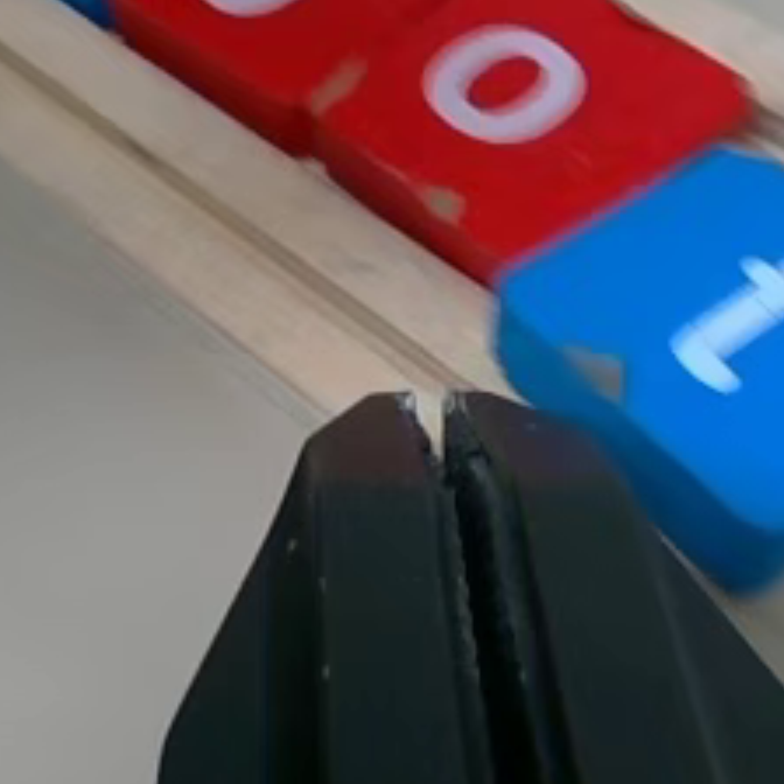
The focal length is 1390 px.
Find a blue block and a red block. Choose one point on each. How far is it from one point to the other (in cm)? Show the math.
Blue block: at (768, 358), depth ≈ 11.2 cm
Red block: at (526, 106), depth ≈ 13.2 cm
Offset across the image ≈ 2.8 cm
Depth offset = 13.2 - 11.2 = 2.0 cm
Straight-line distance = sqrt(offset across the image^2 + depth offset^2) = sqrt(2.8^2 + 2.0^2) = 3.4 cm
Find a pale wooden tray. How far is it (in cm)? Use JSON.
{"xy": [229, 225], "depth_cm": 13.8}
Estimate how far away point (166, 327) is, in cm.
13.3
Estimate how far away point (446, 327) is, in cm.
12.7
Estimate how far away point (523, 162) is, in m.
0.128
